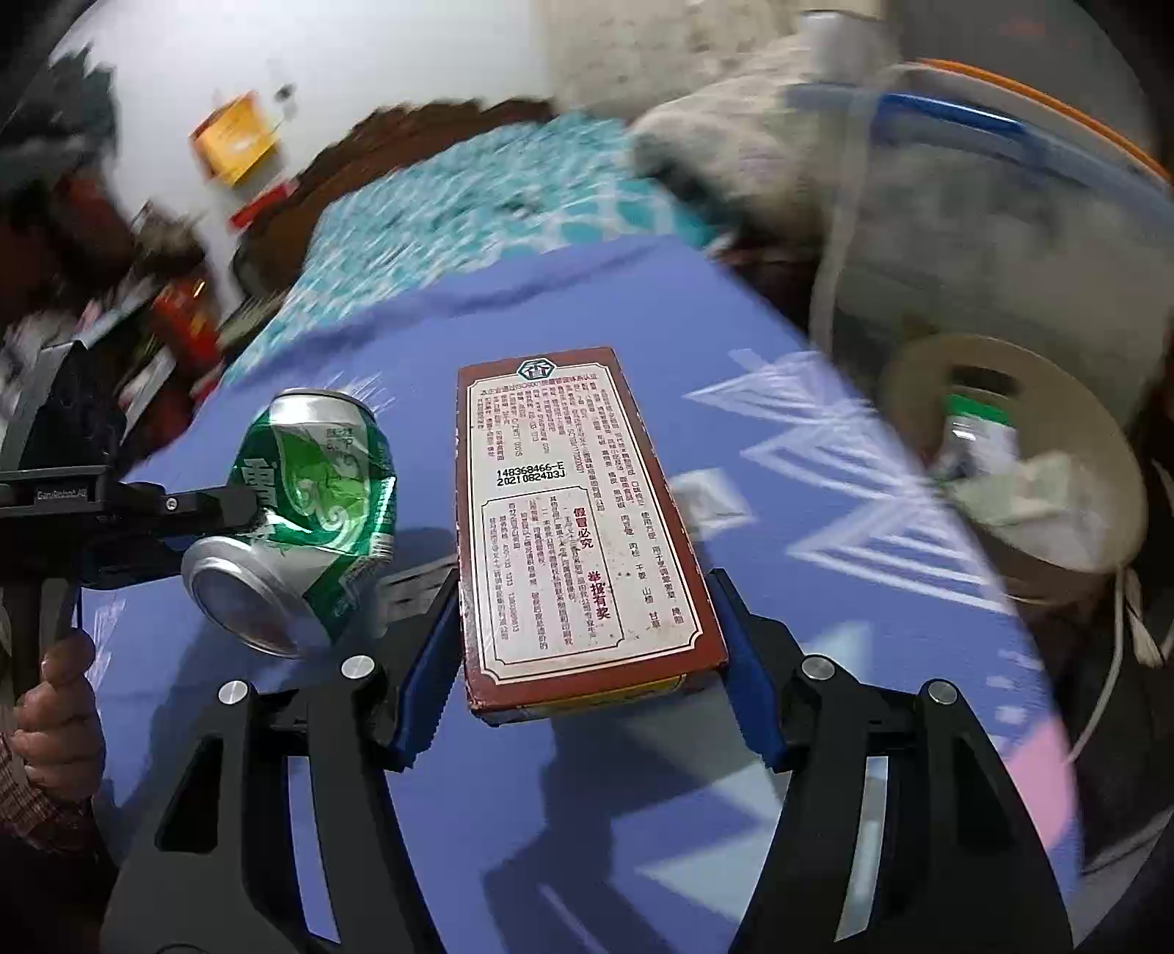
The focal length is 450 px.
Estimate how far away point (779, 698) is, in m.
0.07
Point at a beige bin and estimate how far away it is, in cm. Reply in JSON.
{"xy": [931, 359], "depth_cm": 25.7}
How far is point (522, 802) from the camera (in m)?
0.12
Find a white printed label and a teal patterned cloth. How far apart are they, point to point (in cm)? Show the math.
White printed label: at (577, 571), depth ~ 10.0 cm
Teal patterned cloth: at (515, 190), depth ~ 100.3 cm
Difference across the image ~ 77.8 cm
Depth difference = 100.3 - 10.0 = 90.3 cm
Straight-line distance = sqrt(difference across the image**2 + depth difference**2) = sqrt(77.8**2 + 90.3**2) = 119.2 cm
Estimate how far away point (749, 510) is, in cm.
18.2
